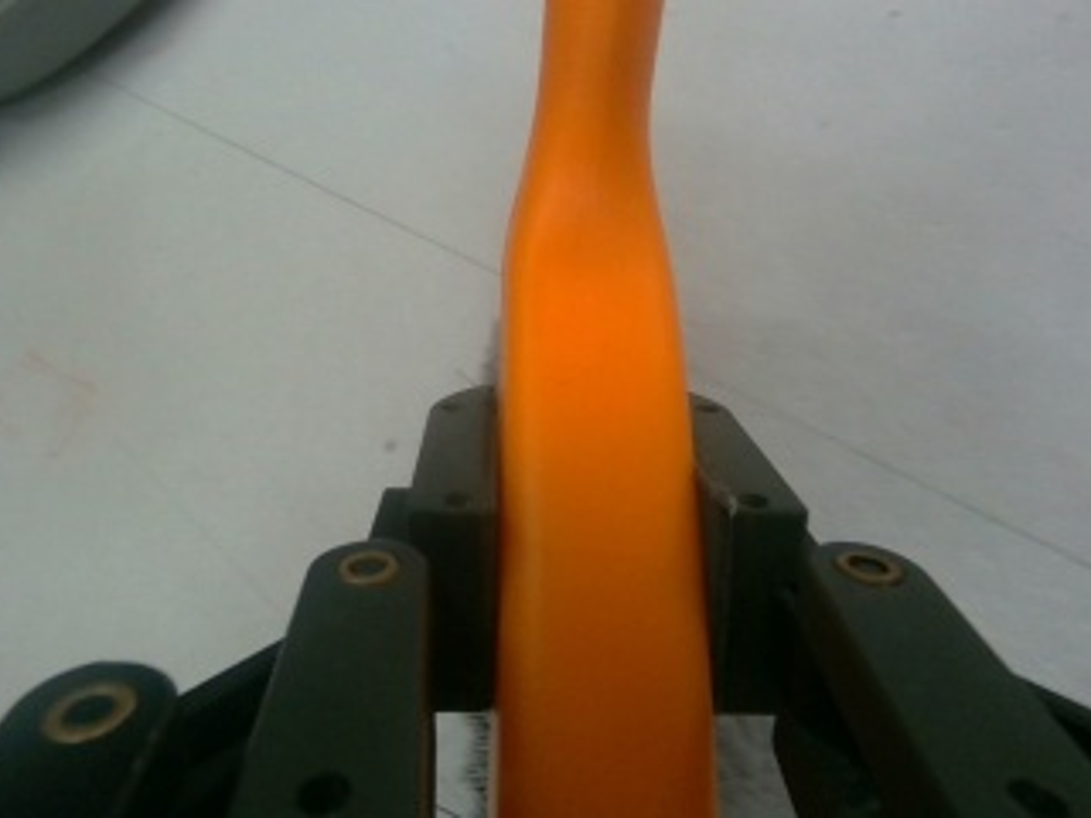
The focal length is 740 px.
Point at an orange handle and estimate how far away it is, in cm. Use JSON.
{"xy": [605, 707], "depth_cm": 7.3}
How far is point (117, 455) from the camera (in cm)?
20.6
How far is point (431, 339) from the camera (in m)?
0.177
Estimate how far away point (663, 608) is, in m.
0.077
